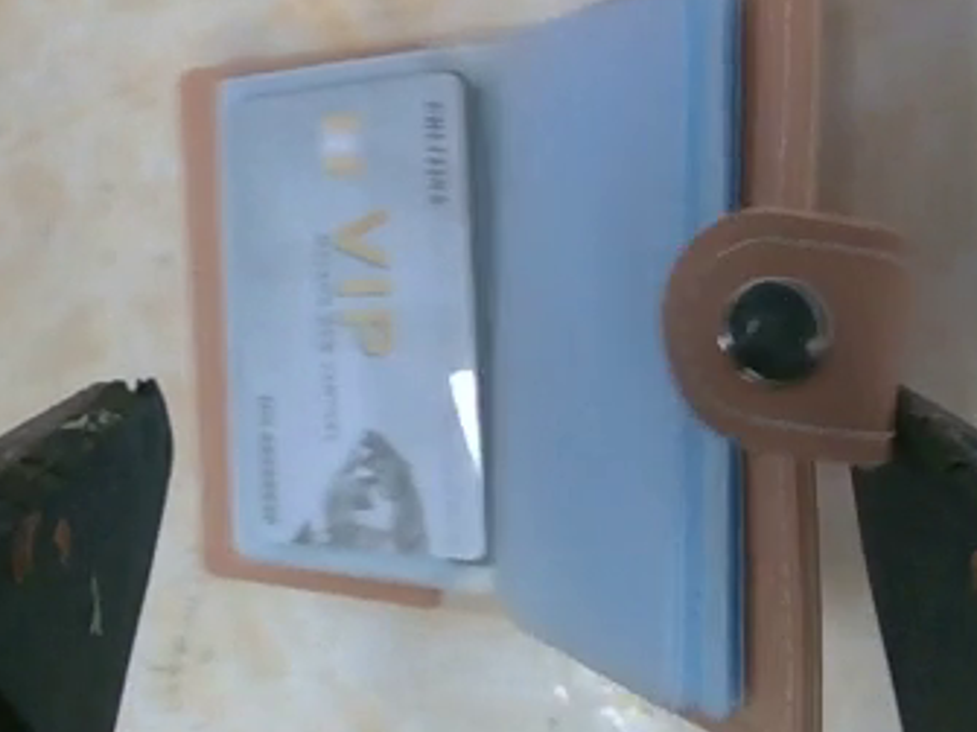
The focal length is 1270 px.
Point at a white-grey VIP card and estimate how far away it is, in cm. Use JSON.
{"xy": [345, 182], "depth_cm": 23.4}
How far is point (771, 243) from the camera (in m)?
0.13
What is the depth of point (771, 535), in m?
0.15
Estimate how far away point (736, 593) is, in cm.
15.2
